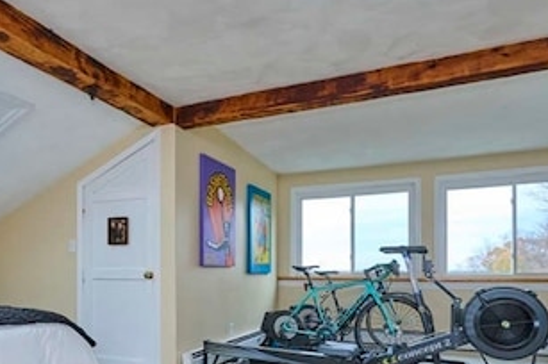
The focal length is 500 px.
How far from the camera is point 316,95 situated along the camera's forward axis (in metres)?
4.17

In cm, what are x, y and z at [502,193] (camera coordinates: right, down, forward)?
(260, 20, 638)

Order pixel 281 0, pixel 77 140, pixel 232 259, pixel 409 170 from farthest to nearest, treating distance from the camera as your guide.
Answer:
pixel 409 170, pixel 232 259, pixel 77 140, pixel 281 0

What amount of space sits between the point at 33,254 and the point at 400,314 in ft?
12.7

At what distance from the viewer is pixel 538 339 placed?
3.33m

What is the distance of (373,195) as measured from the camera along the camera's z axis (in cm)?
679

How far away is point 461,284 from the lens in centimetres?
623

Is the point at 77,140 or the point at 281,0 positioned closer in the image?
the point at 281,0

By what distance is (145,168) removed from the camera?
4603 mm

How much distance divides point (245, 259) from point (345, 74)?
2558 mm

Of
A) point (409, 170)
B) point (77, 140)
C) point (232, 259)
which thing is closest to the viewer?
point (77, 140)

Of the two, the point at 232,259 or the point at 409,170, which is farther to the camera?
the point at 409,170

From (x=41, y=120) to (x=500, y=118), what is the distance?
4105mm

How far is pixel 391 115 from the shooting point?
4.87 meters

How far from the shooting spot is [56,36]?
313 cm

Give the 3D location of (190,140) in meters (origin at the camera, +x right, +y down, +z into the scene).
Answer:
(-0.82, -0.38, 4.75)

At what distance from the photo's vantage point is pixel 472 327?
3.43 m

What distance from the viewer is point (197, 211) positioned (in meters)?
4.76

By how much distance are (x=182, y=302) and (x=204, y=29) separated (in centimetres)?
235

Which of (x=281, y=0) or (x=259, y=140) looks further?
(x=259, y=140)

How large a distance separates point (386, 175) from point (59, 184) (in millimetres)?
4000

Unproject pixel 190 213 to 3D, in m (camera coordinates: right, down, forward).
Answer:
(-0.80, 0.30, 4.62)

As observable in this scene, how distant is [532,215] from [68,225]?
5191 mm
